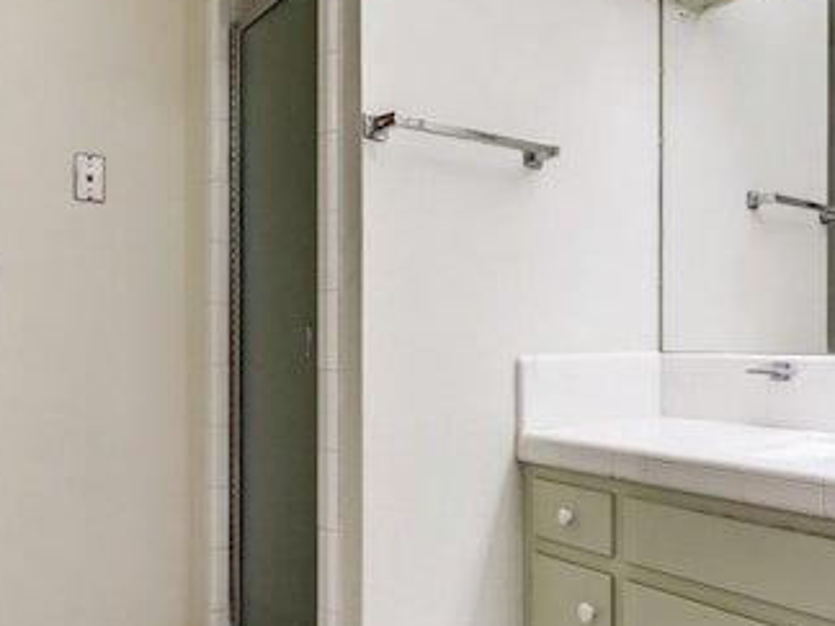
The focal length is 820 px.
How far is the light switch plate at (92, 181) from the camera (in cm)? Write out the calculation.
Edge pixels: (89, 153), (89, 204)
Real size: about 13.2 cm
Size in pixels = 204 - 153 = 51 px
Distance = focal length * real size / size in pixels = 820 * 13.2 / 51 = 212.2 cm
